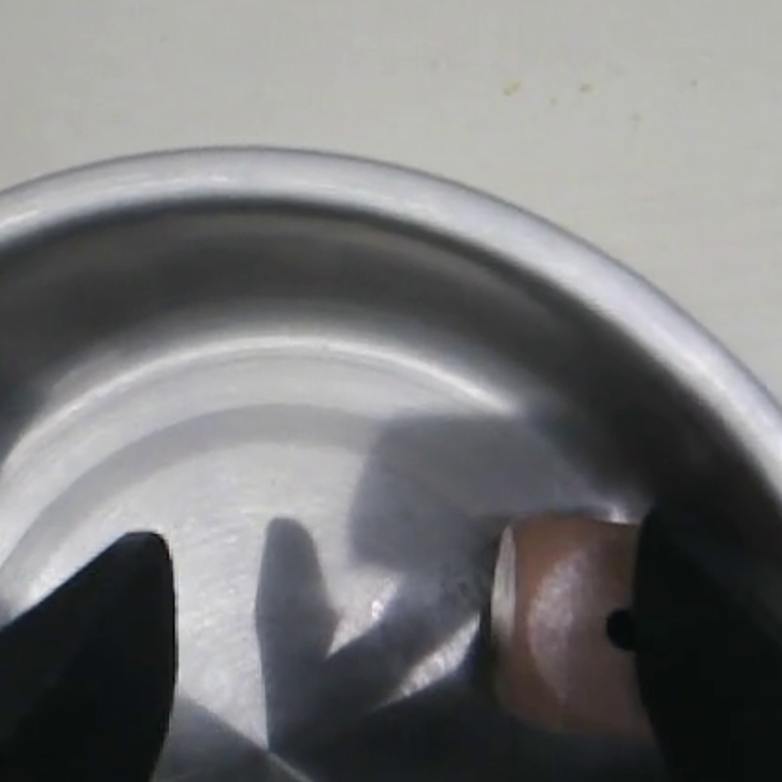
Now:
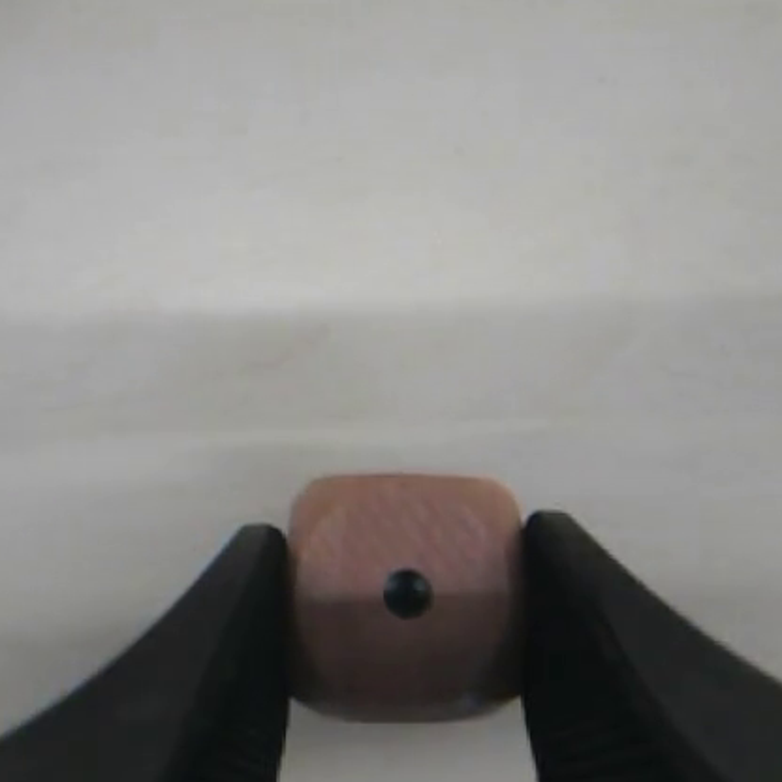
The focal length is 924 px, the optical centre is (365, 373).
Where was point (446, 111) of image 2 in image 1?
out of view
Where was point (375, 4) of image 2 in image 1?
out of view
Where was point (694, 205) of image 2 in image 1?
out of view
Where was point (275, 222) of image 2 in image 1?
out of view
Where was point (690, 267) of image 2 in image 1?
out of view
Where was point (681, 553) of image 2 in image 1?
out of view
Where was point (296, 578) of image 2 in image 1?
moved
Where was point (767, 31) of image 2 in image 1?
out of view
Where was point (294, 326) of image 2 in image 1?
out of view
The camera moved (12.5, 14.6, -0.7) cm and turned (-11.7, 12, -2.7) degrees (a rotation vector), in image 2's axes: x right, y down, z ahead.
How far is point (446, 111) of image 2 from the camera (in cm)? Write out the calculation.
Match in image 1: out of view, so can't triangulate
Estimated depth ≈ 19.6 cm
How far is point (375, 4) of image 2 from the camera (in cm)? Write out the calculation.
Match in image 1: out of view, so can't triangulate
Estimated depth ≈ 19.4 cm
